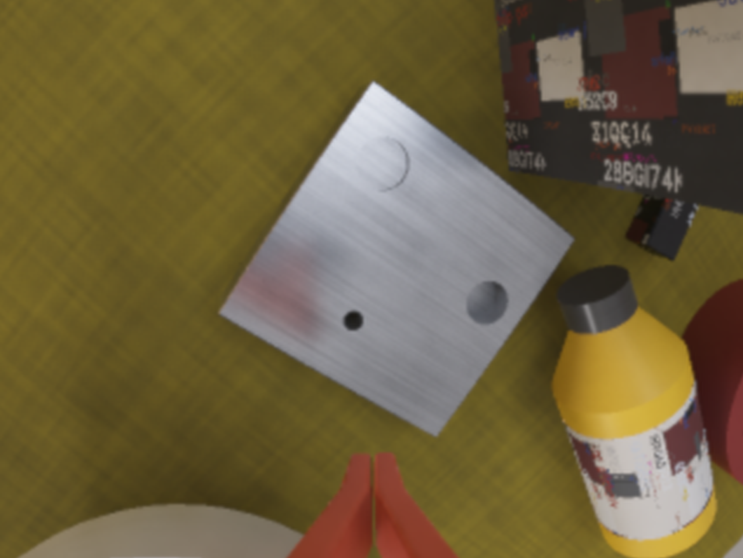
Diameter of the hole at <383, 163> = 18 millimetres
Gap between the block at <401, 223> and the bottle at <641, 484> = 7 millimetres
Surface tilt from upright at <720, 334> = 0 deg
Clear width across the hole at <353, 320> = 8 millimetres
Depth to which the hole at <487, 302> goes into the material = 12 millimetres
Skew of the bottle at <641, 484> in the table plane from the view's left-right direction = 64 deg
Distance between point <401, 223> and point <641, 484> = 142 millimetres
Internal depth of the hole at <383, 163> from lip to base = 3 millimetres
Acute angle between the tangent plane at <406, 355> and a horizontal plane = 0 deg
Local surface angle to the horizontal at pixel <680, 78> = 90 deg
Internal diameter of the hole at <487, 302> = 17 millimetres
